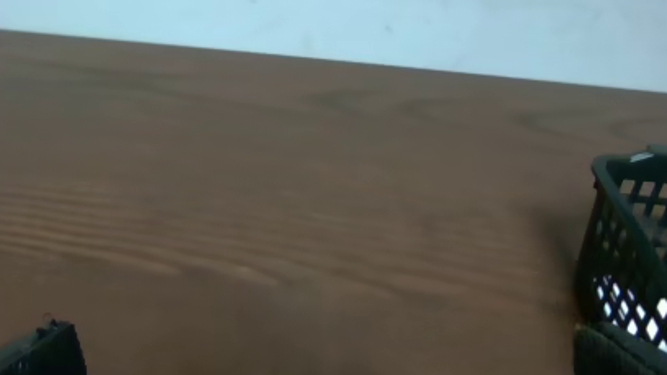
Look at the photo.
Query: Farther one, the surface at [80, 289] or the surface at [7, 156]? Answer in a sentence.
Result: It's the surface at [7, 156].
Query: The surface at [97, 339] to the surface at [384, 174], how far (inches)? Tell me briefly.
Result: About 9.5 inches, straight-line.
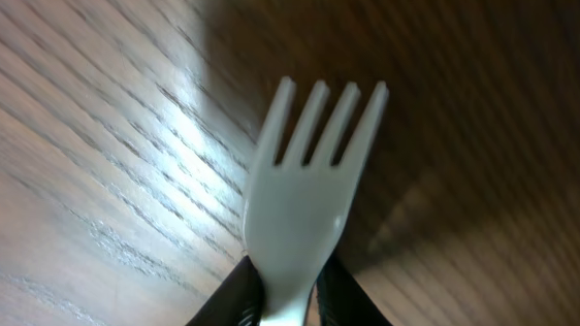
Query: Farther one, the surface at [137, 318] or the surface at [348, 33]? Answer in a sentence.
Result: It's the surface at [137, 318].
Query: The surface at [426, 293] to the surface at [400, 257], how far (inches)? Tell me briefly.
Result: About 0.7 inches, straight-line.
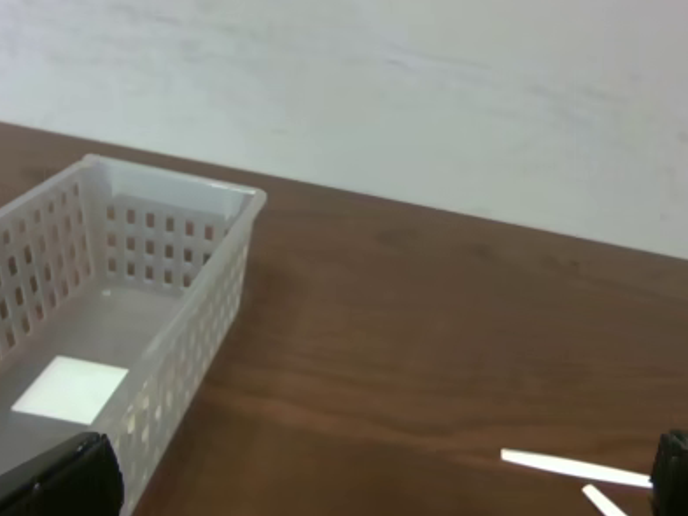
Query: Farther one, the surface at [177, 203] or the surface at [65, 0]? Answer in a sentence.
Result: It's the surface at [65, 0].
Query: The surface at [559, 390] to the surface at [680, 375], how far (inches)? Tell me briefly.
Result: About 4.6 inches, straight-line.
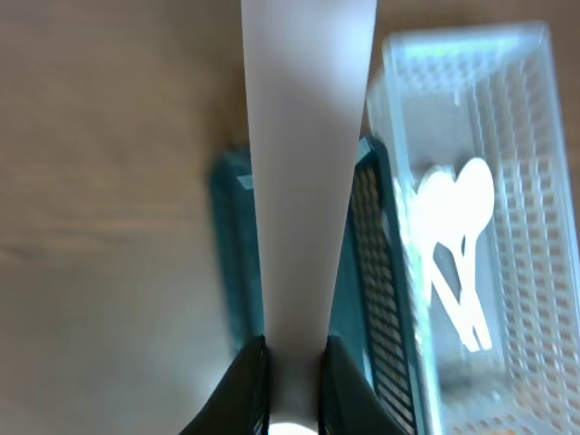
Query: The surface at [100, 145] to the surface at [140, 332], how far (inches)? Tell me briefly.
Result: About 6.6 inches, straight-line.
